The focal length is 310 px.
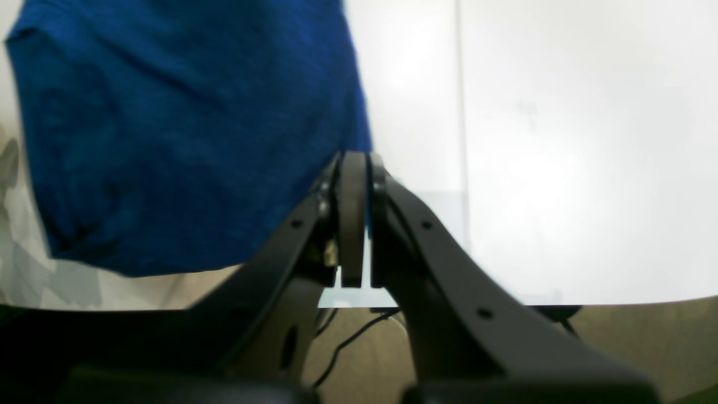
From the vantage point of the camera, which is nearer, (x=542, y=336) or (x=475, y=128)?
(x=542, y=336)

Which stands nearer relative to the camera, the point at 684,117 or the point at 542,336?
the point at 542,336

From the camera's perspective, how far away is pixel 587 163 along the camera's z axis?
0.170 metres

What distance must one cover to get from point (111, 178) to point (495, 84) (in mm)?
266

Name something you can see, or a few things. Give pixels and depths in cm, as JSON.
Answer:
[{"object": "t-shirt", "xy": [185, 129], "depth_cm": 20.6}]

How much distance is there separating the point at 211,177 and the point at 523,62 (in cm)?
20.4

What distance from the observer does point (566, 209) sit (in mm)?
179

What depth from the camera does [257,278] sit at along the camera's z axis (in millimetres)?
65

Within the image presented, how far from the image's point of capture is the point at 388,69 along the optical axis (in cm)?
17.6

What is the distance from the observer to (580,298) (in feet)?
0.627

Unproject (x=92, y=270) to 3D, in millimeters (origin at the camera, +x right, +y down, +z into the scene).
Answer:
(-233, 59, 265)

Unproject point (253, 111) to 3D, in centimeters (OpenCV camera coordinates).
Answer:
(-6.7, -5.7, 19.4)

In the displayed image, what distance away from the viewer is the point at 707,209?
0.542ft

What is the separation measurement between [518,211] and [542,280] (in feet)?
0.158

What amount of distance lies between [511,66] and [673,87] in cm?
8.0

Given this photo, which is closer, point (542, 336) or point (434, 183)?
point (542, 336)

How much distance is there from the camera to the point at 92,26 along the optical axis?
0.644 ft

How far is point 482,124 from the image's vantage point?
0.174m
